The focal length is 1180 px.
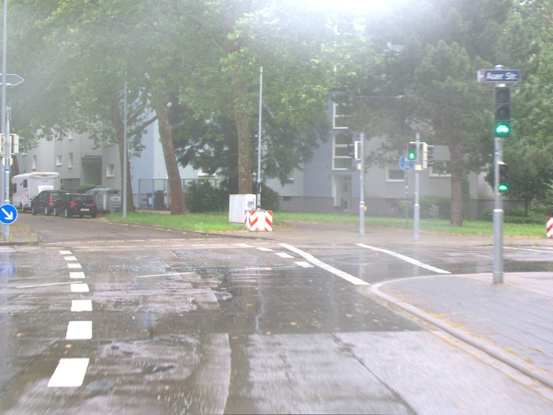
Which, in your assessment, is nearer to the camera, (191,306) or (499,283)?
(191,306)

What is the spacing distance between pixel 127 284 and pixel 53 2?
28056 millimetres

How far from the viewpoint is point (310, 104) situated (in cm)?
4394

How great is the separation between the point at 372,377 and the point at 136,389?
2024mm

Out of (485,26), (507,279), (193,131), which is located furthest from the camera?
(193,131)

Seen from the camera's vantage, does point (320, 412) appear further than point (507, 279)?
No

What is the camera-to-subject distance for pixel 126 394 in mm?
8939

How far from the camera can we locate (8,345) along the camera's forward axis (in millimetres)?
35565

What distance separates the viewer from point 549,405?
333 inches

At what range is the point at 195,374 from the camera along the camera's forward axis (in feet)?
32.5

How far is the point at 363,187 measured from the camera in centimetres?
7917

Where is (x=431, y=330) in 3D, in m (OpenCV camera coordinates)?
(1.74, 1.36, 13.21)

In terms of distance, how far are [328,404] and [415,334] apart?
4188 mm

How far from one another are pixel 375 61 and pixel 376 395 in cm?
3813

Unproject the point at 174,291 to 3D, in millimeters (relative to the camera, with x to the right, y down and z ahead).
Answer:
(-1530, 1245, 17757)

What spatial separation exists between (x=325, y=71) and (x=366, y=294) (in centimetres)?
3010

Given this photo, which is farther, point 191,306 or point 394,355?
point 191,306

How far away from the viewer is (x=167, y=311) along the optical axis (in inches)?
594

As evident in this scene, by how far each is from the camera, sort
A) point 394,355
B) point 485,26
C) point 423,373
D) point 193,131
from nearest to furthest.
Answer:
point 423,373 → point 394,355 → point 485,26 → point 193,131

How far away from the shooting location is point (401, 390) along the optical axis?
30.1 feet

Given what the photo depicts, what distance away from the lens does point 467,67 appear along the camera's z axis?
42.6 m

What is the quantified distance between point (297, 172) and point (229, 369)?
2539 inches

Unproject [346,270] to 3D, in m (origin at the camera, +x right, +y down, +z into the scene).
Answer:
(1.31, 1.19, 22.38)
